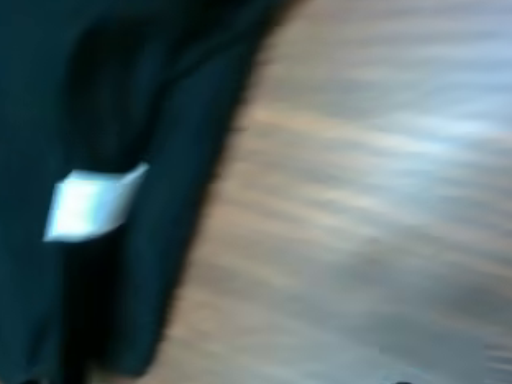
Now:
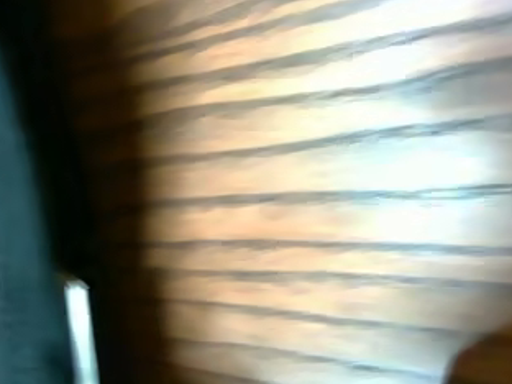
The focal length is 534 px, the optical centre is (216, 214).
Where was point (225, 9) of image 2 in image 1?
out of view
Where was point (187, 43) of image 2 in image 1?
out of view
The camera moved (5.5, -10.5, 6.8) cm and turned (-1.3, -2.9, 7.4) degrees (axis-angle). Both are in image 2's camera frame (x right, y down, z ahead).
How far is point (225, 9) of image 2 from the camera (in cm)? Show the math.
Match in image 1: out of view, so can't triangulate
Estimated depth ~ 10.8 cm
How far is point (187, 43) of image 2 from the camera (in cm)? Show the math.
Match in image 1: out of view, so can't triangulate
Estimated depth ~ 11.3 cm
